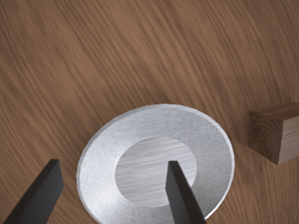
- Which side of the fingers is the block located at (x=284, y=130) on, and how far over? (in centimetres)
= 14.1 right
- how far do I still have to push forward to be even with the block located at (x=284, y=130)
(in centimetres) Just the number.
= 0.9
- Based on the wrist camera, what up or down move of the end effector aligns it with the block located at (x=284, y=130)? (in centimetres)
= 2.3 up
